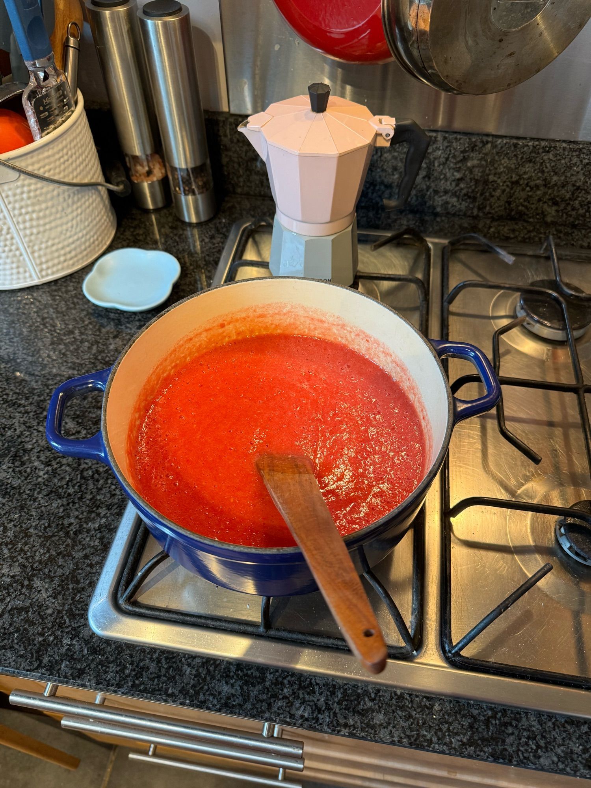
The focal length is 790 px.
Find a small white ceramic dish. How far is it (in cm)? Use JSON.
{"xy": [131, 279], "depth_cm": 91.9}
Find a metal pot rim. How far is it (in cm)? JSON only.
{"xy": [278, 551], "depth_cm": 53.9}
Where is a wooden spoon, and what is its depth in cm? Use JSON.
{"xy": [324, 553], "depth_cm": 53.1}
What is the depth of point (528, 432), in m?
0.775
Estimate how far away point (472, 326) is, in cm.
87.2
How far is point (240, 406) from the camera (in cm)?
75.8
